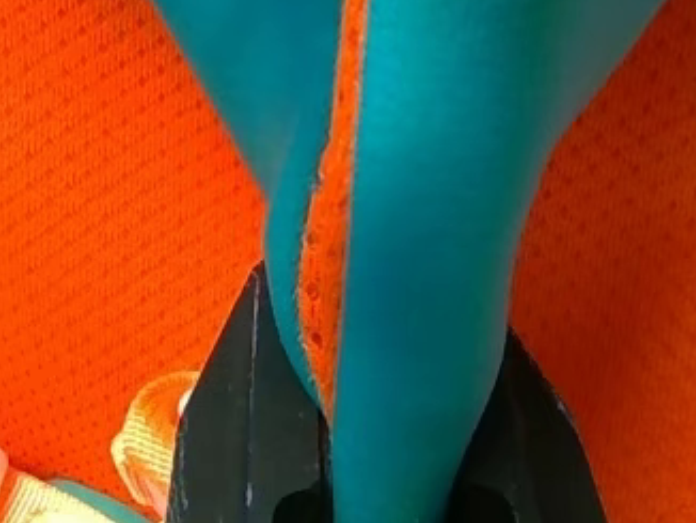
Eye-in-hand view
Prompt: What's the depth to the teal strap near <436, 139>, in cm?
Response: Approximately 6.2 centimetres.

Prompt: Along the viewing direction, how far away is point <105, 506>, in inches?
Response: Looks like 5.8 inches.

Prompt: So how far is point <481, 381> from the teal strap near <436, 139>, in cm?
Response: Around 2.5 centimetres, point to point.

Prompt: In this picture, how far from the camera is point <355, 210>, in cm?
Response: Maybe 6.6 centimetres.

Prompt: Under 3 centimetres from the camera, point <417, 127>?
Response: No

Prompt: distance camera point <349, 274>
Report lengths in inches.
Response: Around 2.7 inches.

